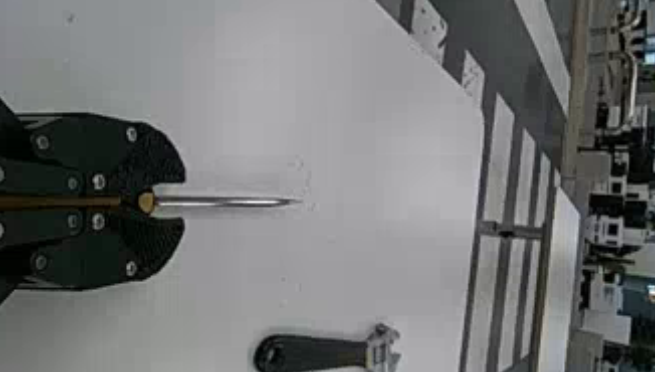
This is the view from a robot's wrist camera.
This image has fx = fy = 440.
**I'm trying to tell which is farther from the camera, point <635, 198> or point <260, 97>. Reply in plain English.**
Point <635, 198> is further away.

**I'm trying to tell which is farther from the camera, point <535, 354> or point <595, 288>. Reply in plain English.**
Point <595, 288> is further away.

**I'm trying to tell which is farther from the camera, point <483, 41> or point <649, 326>. Reply in plain English.**
Point <649, 326> is further away.

**What depth would a depth sensor at the camera report for point <541, 190>, in meters? Reply in plain English.**
It's about 4.80 m away.

**Quick check: how far is point <541, 190> from point <649, 326>, in meters? Reply in plain English.**
8.63 m or so.

